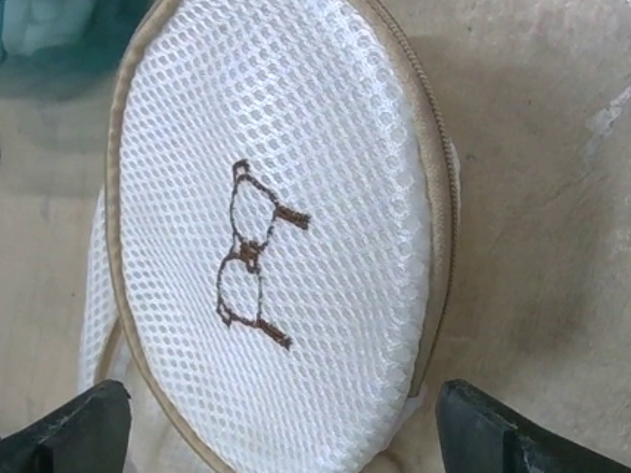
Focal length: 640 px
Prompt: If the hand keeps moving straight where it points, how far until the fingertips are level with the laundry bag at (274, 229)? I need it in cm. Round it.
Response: around 6 cm

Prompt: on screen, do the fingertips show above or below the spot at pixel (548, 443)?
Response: above

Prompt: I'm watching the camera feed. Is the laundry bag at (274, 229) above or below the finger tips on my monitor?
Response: above

